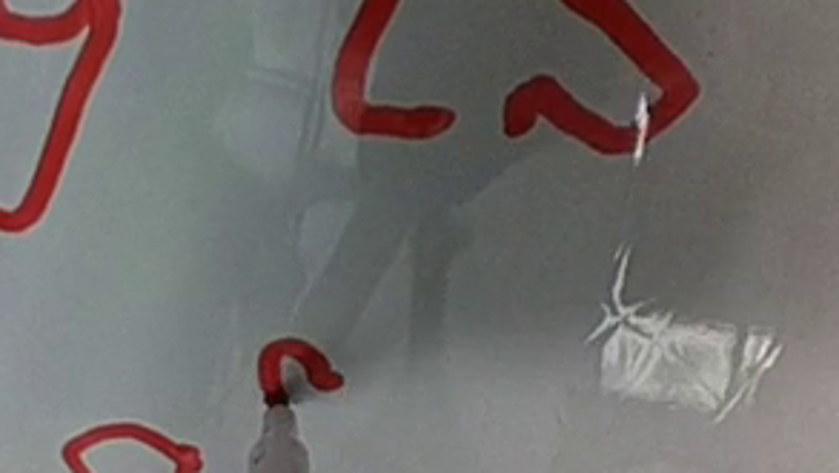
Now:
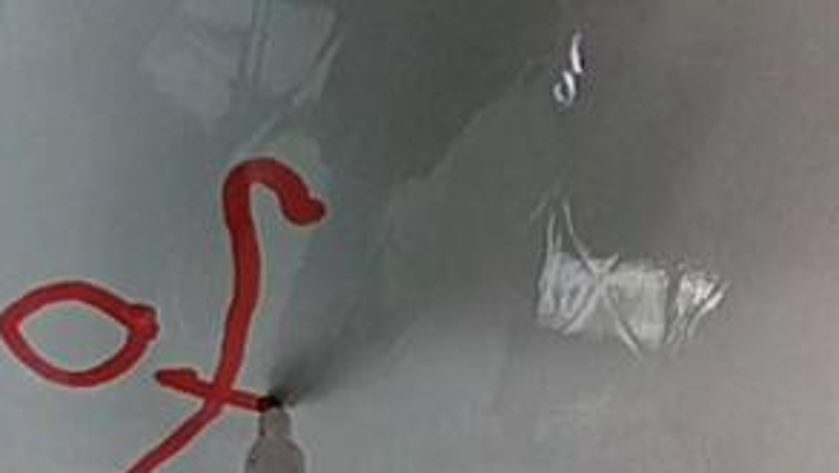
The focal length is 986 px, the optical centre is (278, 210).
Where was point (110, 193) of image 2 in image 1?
[162, 356]
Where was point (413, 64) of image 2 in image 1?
[419, 271]
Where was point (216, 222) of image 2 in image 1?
[252, 385]
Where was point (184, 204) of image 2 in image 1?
[225, 370]
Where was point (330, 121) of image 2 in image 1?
[349, 312]
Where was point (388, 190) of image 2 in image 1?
[398, 367]
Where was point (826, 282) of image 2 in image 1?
[785, 447]
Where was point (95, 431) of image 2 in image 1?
out of view
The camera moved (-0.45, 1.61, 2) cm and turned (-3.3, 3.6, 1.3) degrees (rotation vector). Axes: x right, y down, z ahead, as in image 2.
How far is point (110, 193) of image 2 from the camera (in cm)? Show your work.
In image 1: (162, 356)
Lens distortion: small
Without the rotation = (162, 356) rotated by (3.3, -3.6, -1.3) degrees = (102, 303)
Parallax in y = 303 − 193 = 110 px
Pixels from centre = 303 − 210 = 93 px
Depth = (focal length × move down − pixels from centre × move ahead) ÷ parallax = (986 × 1.61 − 93 × 2) ÷ 110 = (1587.46 − 186) ÷ 110 = 1401.46 ÷ 110 = 12.7 cm
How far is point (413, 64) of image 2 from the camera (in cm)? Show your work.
In image 1: (419, 271)
Lens distortion: small
Without the rotation = (419, 271) rotated by (3.3, -3.6, -1.3) degrees = (357, 211)
Parallax in y = 211 − 64 = 147 px
Pixels from centre = 211 − 210 = 1 px
Depth = (focal length × move down − pixels from centre × move ahead) ÷ parallax = (986 × 1.61 − 1 × 2) ÷ 147 = (1587.46 − 2) ÷ 147 = 1585.46 ÷ 147 = 10.8 cm
